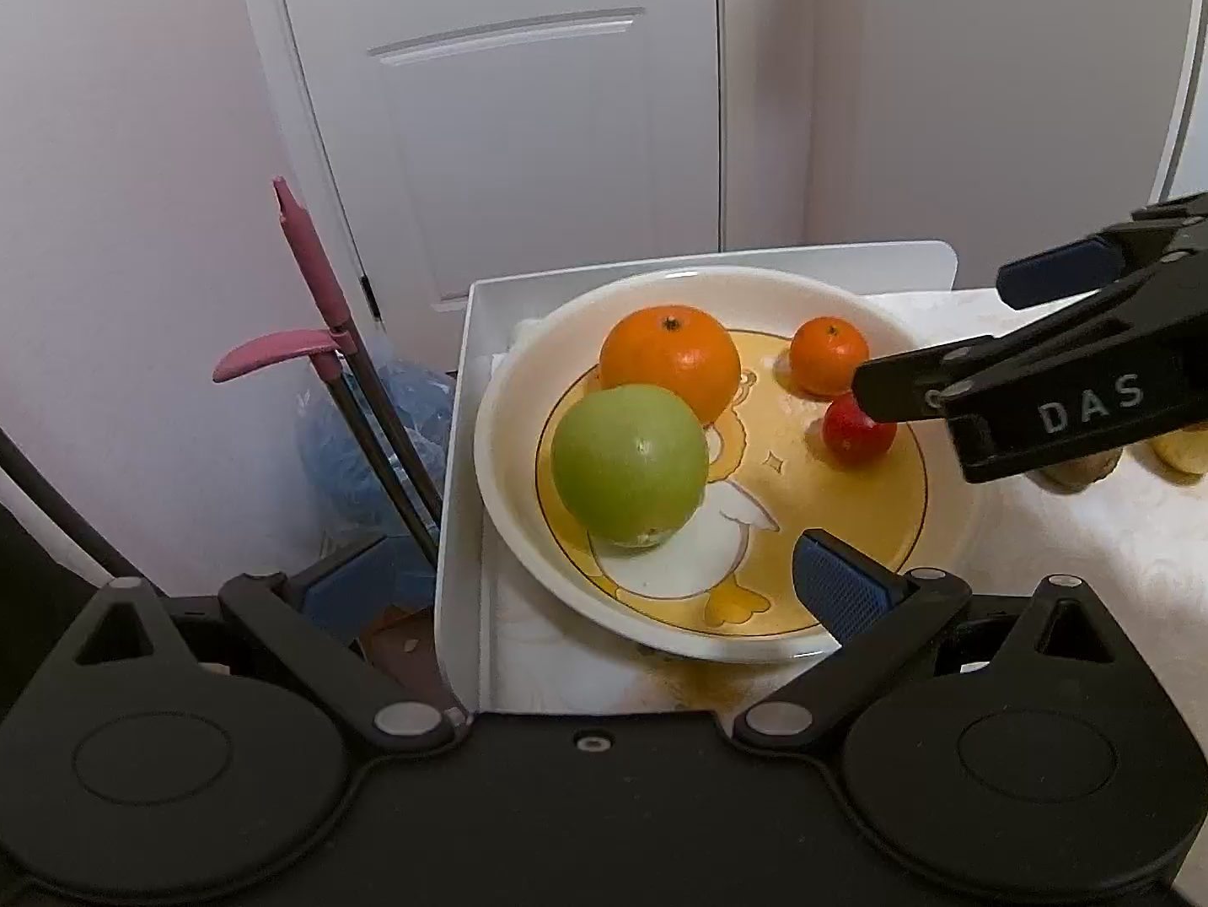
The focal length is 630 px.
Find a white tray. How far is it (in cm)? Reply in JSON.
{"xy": [516, 650], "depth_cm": 19.9}
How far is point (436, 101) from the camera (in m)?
1.042
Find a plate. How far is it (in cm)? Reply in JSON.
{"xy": [712, 592], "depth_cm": 21.1}
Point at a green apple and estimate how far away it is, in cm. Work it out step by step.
Location: (628, 451)
Opposite edges: (629, 385), (629, 546)
Size in the image = 546 - 385 = 161 px
True size ~ 5.4 cm
Depth = focal length * true size / size in the image = 630 * 5.4 / 161 = 21.1 cm
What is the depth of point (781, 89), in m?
1.073
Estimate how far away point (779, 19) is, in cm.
97.3
